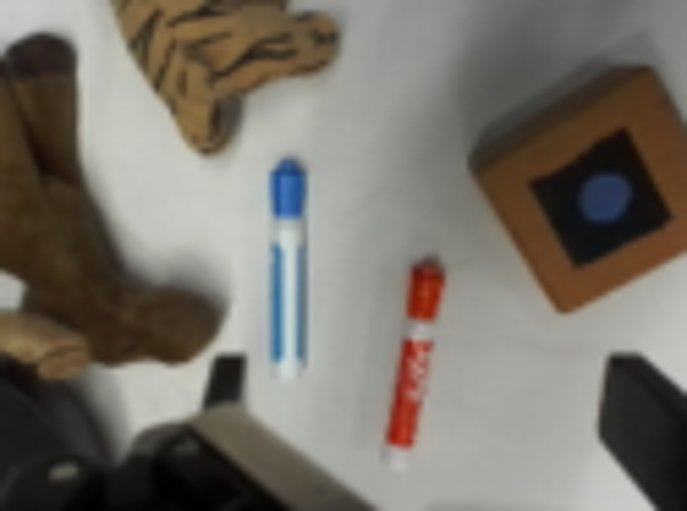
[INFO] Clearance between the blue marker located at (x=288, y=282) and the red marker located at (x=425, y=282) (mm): 51 mm
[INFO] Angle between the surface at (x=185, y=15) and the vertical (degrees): 63°
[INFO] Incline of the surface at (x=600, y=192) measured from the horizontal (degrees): 1°
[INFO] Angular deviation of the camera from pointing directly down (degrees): 14°
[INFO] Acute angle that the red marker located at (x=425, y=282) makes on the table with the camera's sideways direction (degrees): 82°
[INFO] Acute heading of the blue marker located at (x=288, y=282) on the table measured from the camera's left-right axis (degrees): 89°
